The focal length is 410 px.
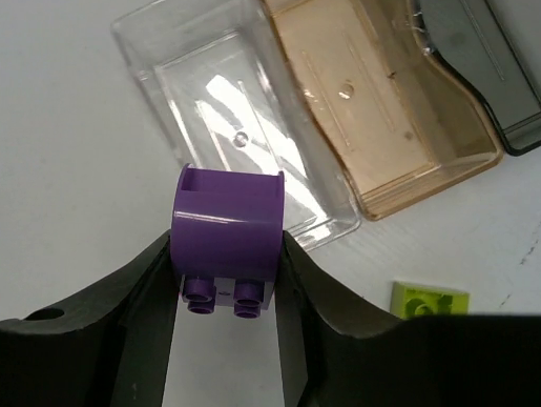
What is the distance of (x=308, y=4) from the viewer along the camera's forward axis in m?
0.287

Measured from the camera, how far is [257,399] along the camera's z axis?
11.12 inches

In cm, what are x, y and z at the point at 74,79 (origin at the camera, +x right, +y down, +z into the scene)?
(-14.1, -8.9, 28.5)

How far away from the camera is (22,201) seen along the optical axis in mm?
283

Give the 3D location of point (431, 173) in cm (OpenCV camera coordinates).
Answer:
(10.8, -2.1, 28.4)

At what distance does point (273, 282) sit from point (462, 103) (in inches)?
6.79

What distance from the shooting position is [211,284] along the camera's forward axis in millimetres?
126

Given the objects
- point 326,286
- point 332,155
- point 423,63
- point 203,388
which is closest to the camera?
point 326,286

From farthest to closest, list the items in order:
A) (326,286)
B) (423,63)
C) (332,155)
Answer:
(423,63) > (332,155) > (326,286)

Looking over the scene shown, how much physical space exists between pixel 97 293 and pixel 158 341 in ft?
0.086

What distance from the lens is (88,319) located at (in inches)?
2.74

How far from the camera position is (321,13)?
287 millimetres

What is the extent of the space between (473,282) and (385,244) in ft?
0.210

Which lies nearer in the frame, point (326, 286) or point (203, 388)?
point (326, 286)

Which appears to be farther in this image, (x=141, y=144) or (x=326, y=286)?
(x=141, y=144)

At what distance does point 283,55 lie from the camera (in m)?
0.234

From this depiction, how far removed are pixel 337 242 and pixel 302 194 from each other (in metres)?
0.041

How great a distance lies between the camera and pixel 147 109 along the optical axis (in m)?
0.285

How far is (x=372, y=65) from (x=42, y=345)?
283mm

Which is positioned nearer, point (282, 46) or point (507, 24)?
point (282, 46)

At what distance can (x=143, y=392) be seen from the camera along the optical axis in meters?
0.090

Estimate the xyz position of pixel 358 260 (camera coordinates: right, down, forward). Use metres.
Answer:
(0.060, 0.038, 0.285)

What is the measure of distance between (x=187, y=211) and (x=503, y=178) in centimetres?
24.9
